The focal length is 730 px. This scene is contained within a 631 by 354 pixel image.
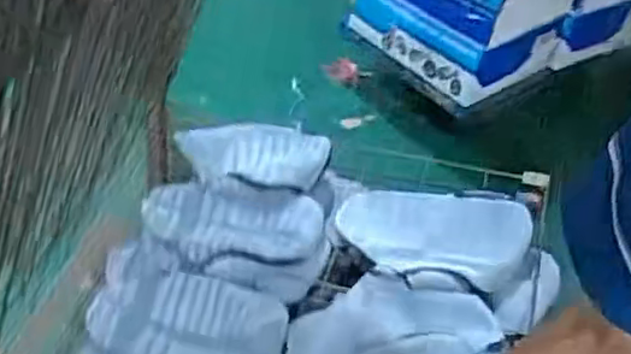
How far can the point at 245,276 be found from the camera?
1024 mm

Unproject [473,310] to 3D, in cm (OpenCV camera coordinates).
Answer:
(21.9, 18.6, 103.0)

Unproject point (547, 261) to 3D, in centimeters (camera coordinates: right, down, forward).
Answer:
(33.9, 12.7, 110.5)

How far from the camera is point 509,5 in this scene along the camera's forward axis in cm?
165.5

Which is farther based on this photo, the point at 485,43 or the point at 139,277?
the point at 485,43

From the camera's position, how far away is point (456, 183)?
1.22 metres

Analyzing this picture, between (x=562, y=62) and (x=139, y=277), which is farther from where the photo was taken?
(x=562, y=62)

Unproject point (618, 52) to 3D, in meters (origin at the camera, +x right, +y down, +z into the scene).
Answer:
(0.795, -0.325, 2.035)

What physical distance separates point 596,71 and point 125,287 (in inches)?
58.14

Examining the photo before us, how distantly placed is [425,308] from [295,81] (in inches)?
48.55

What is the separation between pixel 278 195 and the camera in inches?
43.92

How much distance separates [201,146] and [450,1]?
82.0 centimetres

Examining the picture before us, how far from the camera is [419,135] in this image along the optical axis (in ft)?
6.79

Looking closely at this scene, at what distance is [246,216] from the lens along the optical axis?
1109 millimetres

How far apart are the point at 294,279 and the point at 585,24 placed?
1.23 metres

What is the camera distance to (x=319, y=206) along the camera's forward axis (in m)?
1.13

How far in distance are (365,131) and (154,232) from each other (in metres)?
1.00

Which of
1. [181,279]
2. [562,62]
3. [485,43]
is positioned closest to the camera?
[181,279]

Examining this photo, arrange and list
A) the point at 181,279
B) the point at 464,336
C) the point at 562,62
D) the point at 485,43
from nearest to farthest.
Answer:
the point at 464,336 → the point at 181,279 → the point at 485,43 → the point at 562,62

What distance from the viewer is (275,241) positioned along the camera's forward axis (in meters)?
1.04

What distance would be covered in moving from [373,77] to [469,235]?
1.14m

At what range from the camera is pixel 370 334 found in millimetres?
1018
